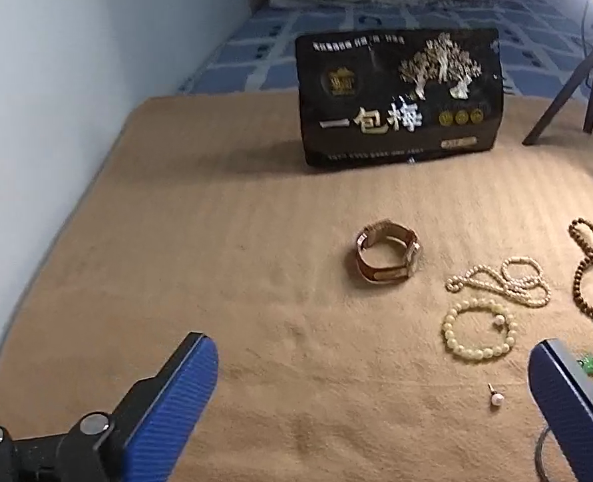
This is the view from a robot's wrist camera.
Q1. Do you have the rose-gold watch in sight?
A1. Yes

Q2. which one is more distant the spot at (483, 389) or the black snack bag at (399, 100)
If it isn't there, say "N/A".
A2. black snack bag at (399, 100)

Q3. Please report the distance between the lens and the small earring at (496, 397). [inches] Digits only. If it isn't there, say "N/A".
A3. 10

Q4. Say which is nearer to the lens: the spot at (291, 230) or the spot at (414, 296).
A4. spot at (414, 296)

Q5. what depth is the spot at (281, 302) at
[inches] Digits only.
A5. 13

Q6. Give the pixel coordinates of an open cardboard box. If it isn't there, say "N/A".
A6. N/A

